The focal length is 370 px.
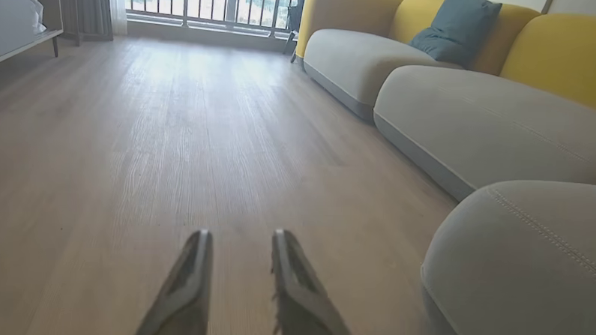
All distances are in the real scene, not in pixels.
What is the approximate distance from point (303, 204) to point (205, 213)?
31.6cm

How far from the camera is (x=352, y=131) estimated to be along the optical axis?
187.7 centimetres

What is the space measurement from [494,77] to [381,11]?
145.7 cm

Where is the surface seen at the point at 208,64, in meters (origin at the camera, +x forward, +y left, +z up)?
(2.708, 0.657, 0.755)

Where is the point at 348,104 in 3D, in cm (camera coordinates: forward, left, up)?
(215.7, -27.3, 34.9)

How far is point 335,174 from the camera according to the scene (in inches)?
55.15

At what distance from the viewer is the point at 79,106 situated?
1561mm

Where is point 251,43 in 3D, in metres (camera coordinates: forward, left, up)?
(3.677, 0.464, 1.210)

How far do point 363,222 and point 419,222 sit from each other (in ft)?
0.65

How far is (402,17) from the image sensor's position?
2771mm

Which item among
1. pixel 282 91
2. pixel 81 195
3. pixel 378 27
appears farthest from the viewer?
pixel 378 27

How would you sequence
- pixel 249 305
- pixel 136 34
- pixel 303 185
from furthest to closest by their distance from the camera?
pixel 136 34, pixel 303 185, pixel 249 305

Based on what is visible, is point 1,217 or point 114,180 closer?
point 1,217

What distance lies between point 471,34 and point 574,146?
113.4 cm

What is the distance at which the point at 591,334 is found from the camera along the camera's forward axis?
454 mm

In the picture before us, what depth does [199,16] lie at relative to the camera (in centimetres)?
361.7

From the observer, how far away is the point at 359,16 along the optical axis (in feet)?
9.53

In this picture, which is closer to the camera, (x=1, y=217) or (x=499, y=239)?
(x=499, y=239)

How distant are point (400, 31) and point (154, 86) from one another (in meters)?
1.75

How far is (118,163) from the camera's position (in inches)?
46.37

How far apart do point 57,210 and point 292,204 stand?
0.66 meters

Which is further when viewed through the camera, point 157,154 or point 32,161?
point 157,154

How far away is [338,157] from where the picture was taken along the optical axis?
1556mm
